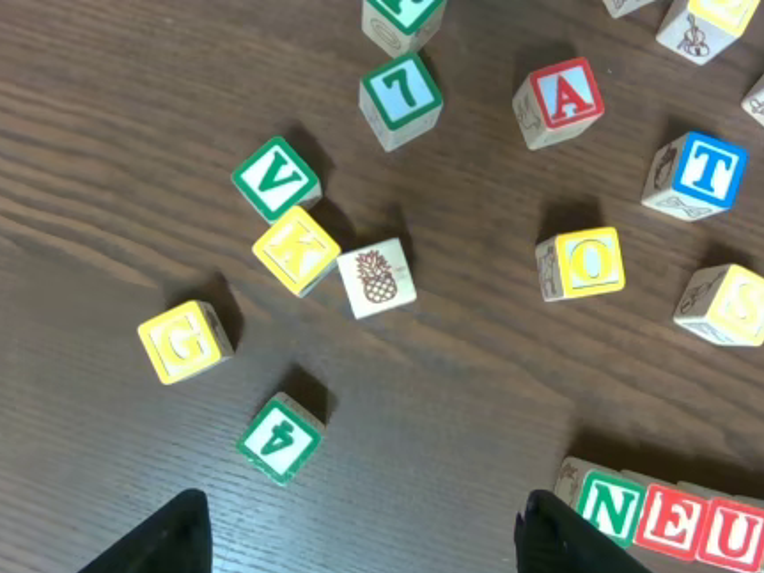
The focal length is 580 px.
the red-edged cube seen at column 736, row 525 camera distance	26.5 centimetres
L/R offset from the jaws to the red-edged cube seen at column 736, row 525	right by 17.6 centimetres
the pineapple drawing forward offset from the jaw tips along the approach axis	17.7 centimetres
